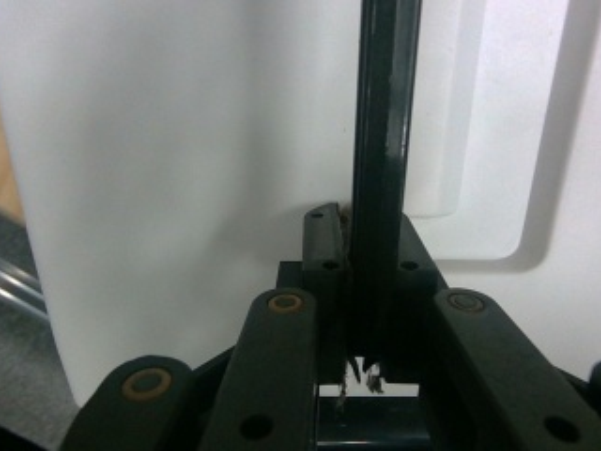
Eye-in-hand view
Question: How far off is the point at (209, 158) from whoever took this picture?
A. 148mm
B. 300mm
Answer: A

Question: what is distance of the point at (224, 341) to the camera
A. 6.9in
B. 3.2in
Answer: A

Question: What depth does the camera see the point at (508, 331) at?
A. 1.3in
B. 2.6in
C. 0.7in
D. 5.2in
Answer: B

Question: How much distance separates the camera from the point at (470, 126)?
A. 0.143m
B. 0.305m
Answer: A

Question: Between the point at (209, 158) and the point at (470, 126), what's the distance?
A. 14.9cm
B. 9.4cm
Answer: B

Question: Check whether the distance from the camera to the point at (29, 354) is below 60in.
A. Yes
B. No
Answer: A

